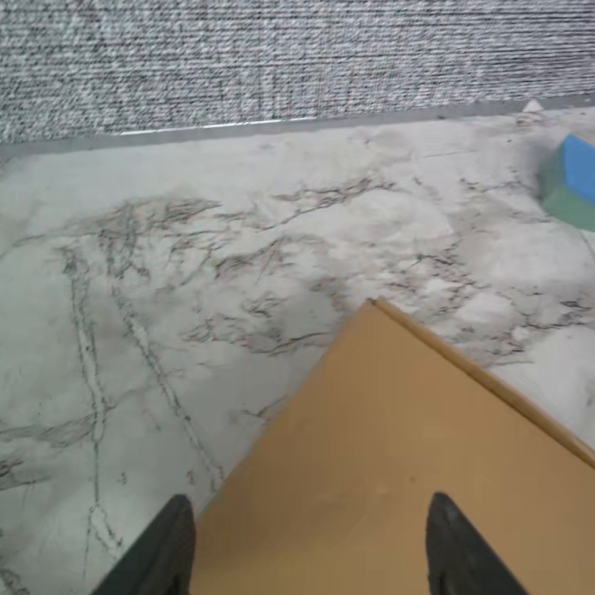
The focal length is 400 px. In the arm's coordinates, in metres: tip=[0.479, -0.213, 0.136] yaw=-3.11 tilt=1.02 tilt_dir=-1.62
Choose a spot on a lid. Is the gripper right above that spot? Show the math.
Lid: pixel (431, 479)
Going straight down, the gripper lands at: (278, 533)
Offset right in the picture ~ 0.067 m
Offset up in the picture ~ 0.019 m
Picture right, in the arm's axes = (cos(yaw), sin(yaw)) = (cos(-3.11), sin(-3.11)) = (-1.000, -0.032)
Picture up, in the arm's axes = (-sin(yaw), cos(yaw)) = (0.032, -1.000)
Move = offset right * picture right + offset up * picture up = 0.067 * (-1.000, -0.032) + 0.019 * (0.032, -1.000) = (-0.066, -0.021) m
Target = tip + move = (0.479, -0.213) + (-0.066, -0.021) = (0.413, -0.234) m
Length of the move = sqrt((-0.066)**2 + (-0.021)**2) = 0.069 m
Lined up (within 0.02 m)? 0.069 >= 0.02, so no
